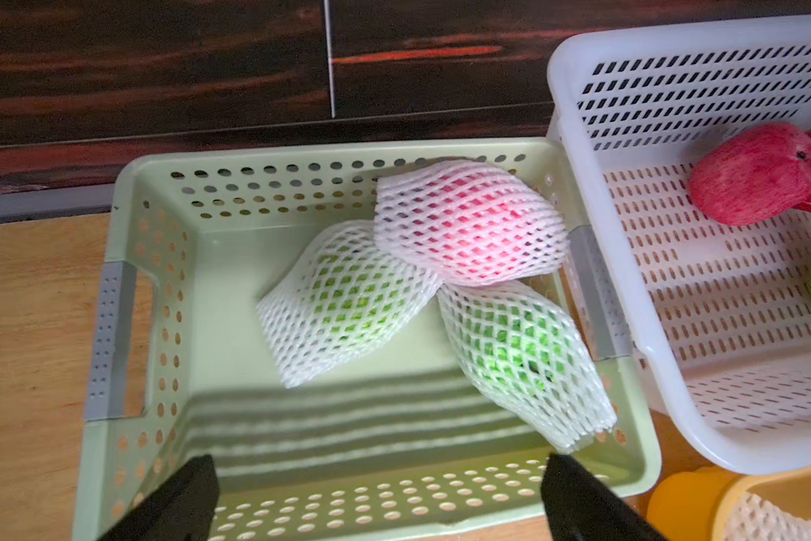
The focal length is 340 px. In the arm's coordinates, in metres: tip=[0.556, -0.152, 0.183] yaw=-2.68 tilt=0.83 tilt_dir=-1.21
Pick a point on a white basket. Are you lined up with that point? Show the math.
White basket: at (748, 359)
Going straight down, the gripper lands at: (349, 438)
Error right in the image ~ 0.334 m
Error up in the image ~ 0.054 m
Image right, in the arm's axes = (cos(yaw), sin(yaw)) = (cos(-2.68), sin(-2.68)) = (-0.895, -0.445)
Image up, in the arm's axes = (-sin(yaw), cos(yaw)) = (0.445, -0.895)
Move = error right * image right + error up * image up = 0.334 * (-0.895, -0.445) + 0.054 * (0.445, -0.895) = (-0.275, -0.197) m
New position = tip + move = (0.556, -0.152) + (-0.275, -0.197) = (0.281, -0.349) m
Distance to move = sqrt((-0.275)**2 + (-0.197)**2) = 0.338 m
Lined up (within 0.02 m)? 0.338 >= 0.02, so no
